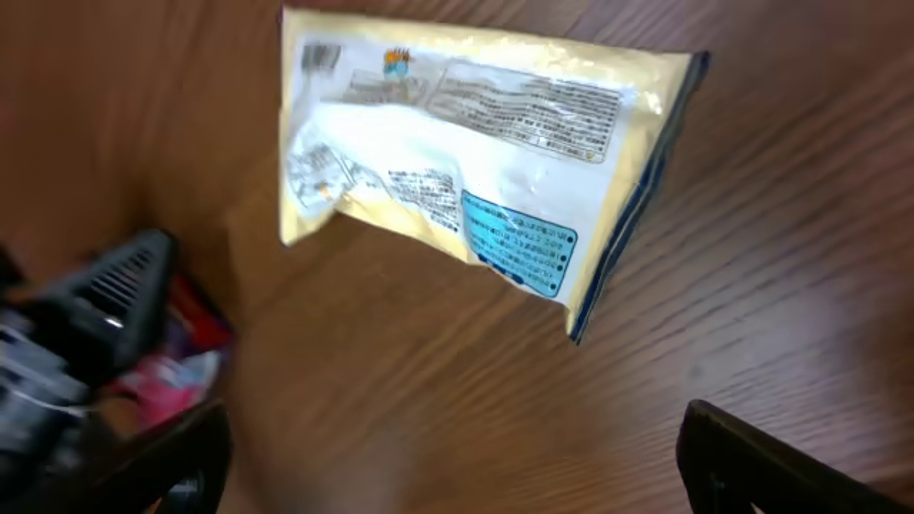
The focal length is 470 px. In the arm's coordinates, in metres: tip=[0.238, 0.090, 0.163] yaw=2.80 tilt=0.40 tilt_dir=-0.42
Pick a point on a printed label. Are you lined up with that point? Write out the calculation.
Printed label: at (524, 244)
Where the gripper would land: (569, 226)
Gap right in the picture: about -0.019 m
Gap up in the picture: about -0.010 m
Picture right, in the arm's axes = (cos(yaw), sin(yaw)) = (cos(2.80), sin(2.80)) = (-0.942, 0.335)
Picture up, in the arm's axes = (-sin(yaw), cos(yaw)) = (-0.335, -0.942)
Move = gap right * picture right + gap up * picture up = -0.019 * (-0.942, 0.335) + (-0.010) * (-0.335, -0.942) = (0.021, 0.003) m
Goal = tip + move = (0.238, 0.090) + (0.021, 0.003) = (0.259, 0.093) m
Distance to move = sqrt(0.021^2 + 0.003^2) = 0.021 m
Lined up (within 0.02 m)? 0.021 >= 0.02, so no
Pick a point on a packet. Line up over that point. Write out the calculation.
Packet: at (480, 137)
Where the gripper would land: (569, 226)
Gap right in the picture: about -0.046 m
Gap up in the picture: about 0.036 m
Picture right, in the arm's axes = (cos(yaw), sin(yaw)) = (cos(2.80), sin(2.80)) = (-0.942, 0.335)
Picture up, in the arm's axes = (-sin(yaw), cos(yaw)) = (-0.335, -0.942)
Move = gap right * picture right + gap up * picture up = -0.046 * (-0.942, 0.335) + 0.036 * (-0.335, -0.942) = (0.031, -0.049) m
Goal = tip + move = (0.238, 0.090) + (0.031, -0.049) = (0.269, 0.041) m
Distance to move = sqrt(0.031^2 + (-0.049)^2) = 0.058 m
Lined up already (within 0.02 m)? 0.058 >= 0.02, so no
